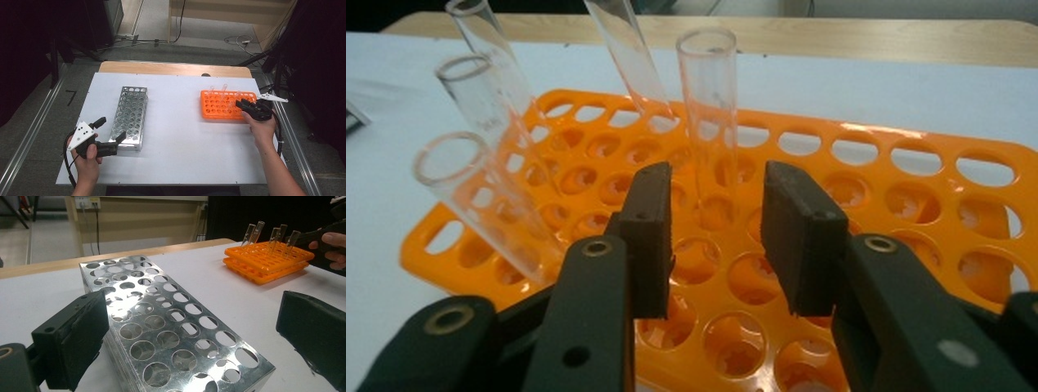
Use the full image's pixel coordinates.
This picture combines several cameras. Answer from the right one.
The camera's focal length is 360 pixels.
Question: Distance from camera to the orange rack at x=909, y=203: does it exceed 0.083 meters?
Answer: yes

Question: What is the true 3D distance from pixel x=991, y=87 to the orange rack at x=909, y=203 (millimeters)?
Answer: 153 millimeters

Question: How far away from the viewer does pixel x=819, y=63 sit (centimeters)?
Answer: 26.2 centimeters

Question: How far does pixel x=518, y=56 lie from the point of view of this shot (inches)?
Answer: 14.0 inches

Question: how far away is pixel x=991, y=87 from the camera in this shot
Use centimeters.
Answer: 21.7 centimeters

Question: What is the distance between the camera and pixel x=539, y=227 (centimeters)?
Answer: 10.5 centimeters

